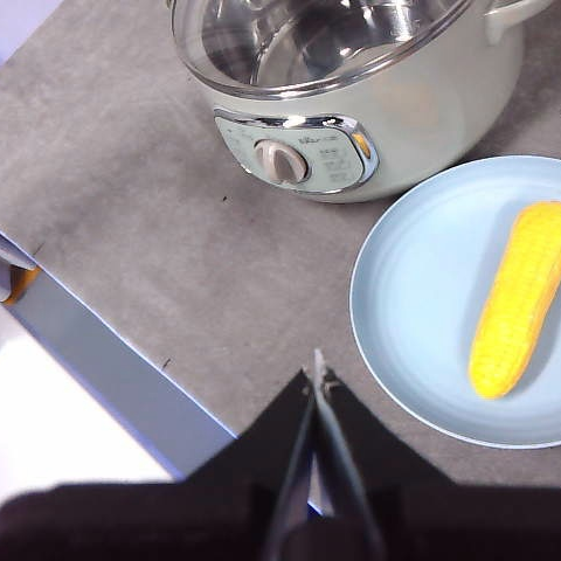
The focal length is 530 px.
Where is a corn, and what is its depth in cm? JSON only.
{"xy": [545, 236], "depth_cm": 32.4}
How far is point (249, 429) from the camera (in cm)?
9.6
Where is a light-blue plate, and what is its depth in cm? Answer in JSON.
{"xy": [428, 262], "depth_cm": 38.2}
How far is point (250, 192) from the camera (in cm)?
47.4
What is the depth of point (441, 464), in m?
0.325
